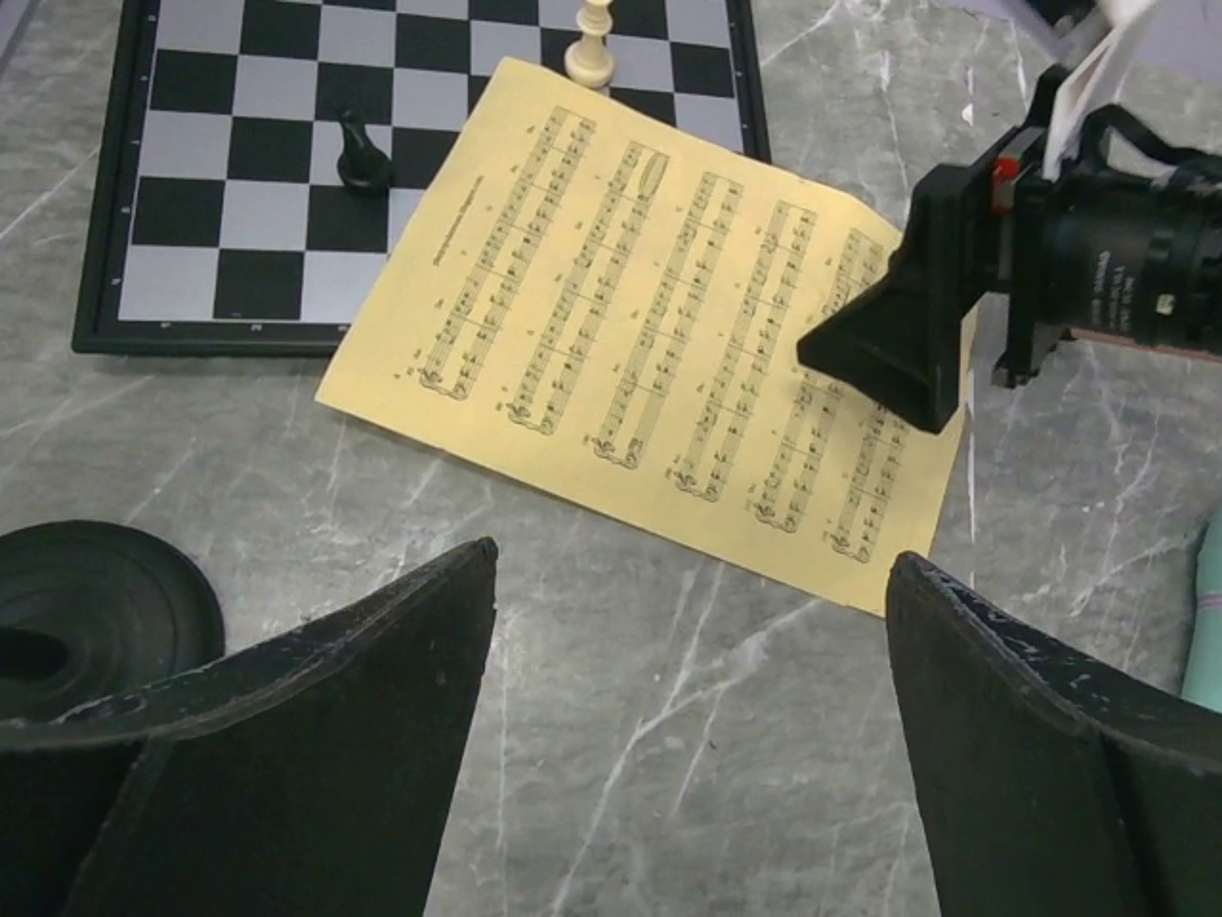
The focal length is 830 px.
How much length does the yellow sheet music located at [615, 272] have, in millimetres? 297 millimetres.
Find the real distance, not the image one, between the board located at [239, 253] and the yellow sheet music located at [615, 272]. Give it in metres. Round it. 0.17 metres.
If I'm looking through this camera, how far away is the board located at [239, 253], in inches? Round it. 14 inches.
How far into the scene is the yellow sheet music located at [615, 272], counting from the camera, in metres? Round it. 0.41 metres.
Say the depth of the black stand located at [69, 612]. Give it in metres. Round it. 0.31 metres.
